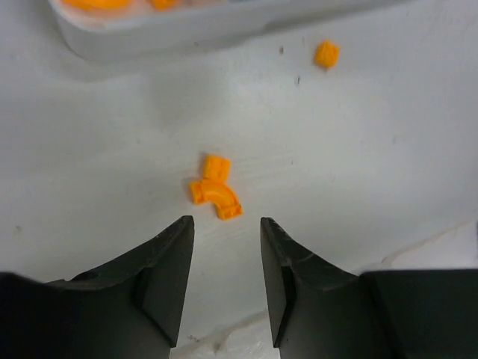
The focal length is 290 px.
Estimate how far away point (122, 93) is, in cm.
18.5
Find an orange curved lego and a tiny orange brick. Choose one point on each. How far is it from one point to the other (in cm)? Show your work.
Orange curved lego: at (206, 190), depth ≈ 20.2 cm
Tiny orange brick: at (327, 52), depth ≈ 23.7 cm
Difference across the image ≈ 14.6 cm
Depth difference = 23.7 - 20.2 = 3.5 cm
Total distance = √(difference across the image² + depth difference²) = √(14.6² + 3.5²) = 15.0 cm
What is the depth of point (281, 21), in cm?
22.8
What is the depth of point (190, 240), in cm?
14.5
